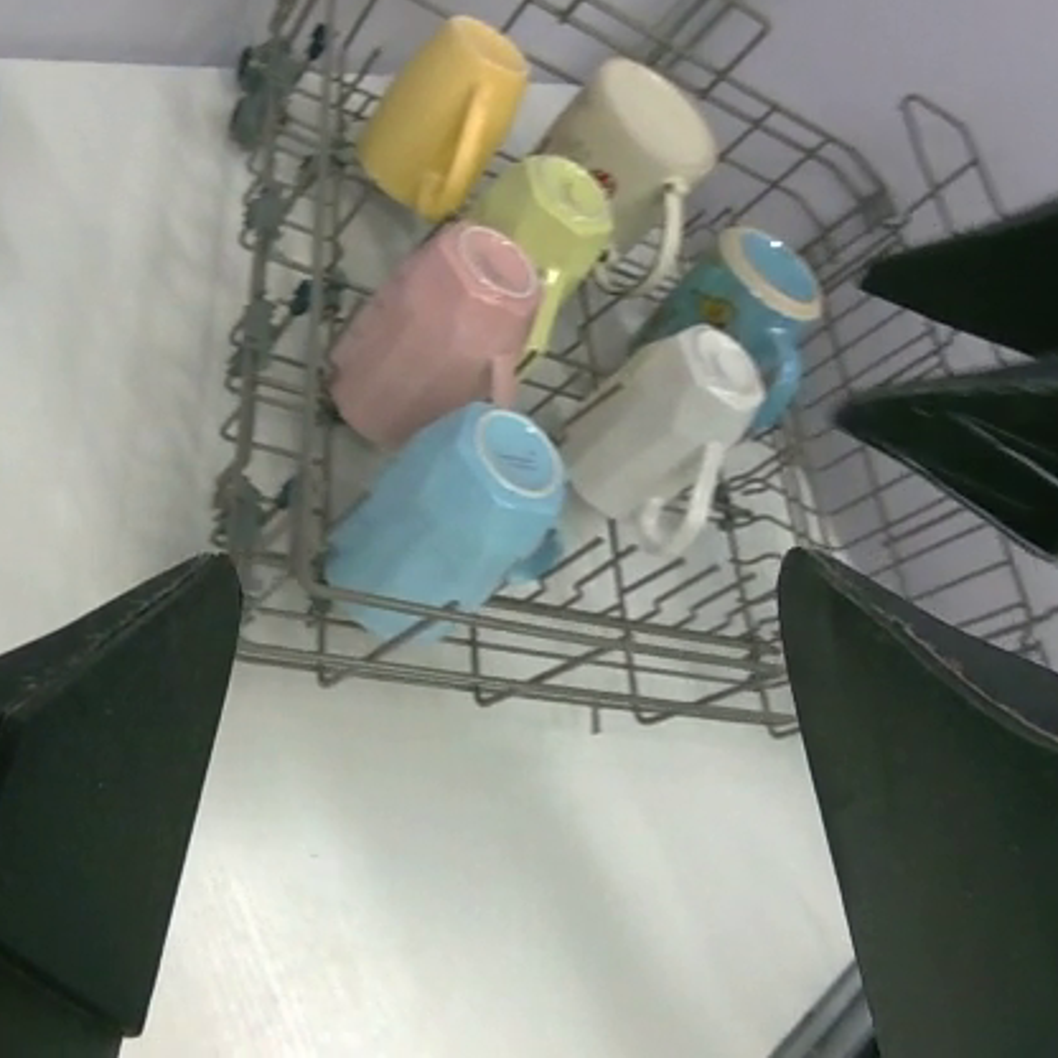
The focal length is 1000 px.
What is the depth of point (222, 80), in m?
0.66
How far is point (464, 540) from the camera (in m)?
0.43
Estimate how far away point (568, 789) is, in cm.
57.0
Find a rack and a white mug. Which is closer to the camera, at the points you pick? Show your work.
Rack: pixel (665, 619), depth ≈ 64.6 cm
White mug: pixel (652, 436), depth ≈ 56.3 cm
Compare the depths: 56.3 < 64.6
Closer: white mug
